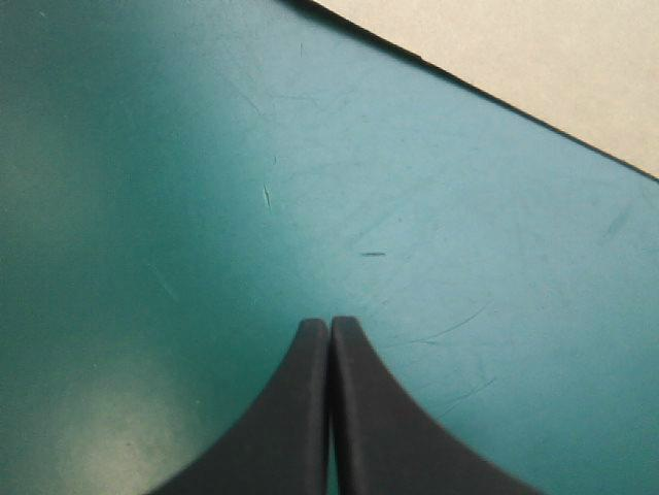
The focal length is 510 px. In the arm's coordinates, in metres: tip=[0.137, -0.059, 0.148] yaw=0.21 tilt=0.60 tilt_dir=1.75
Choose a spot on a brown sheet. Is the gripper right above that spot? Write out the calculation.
Brown sheet: pixel (534, 61)
Spot straight below the gripper: (326, 351)
Error right in the picture ~ 0.093 m
Error up in the picture ~ 0.120 m
Picture right, in the arm's axes = (cos(yaw), sin(yaw)) = (cos(0.21), sin(0.21)) = (0.978, 0.208)
Picture up, in the arm's axes = (-sin(yaw), cos(yaw)) = (-0.208, 0.978)
Move = error right * picture right + error up * picture up = 0.093 * (0.978, 0.208) + 0.120 * (-0.208, 0.978) = (0.066, 0.137) m
Target = tip + move = (0.137, -0.059) + (0.066, 0.137) = (0.203, 0.078) m
Length of the move = sqrt(0.066**2 + 0.137**2) = 0.152 m
Lined up (within 0.02 m)? 0.152 >= 0.02, so no
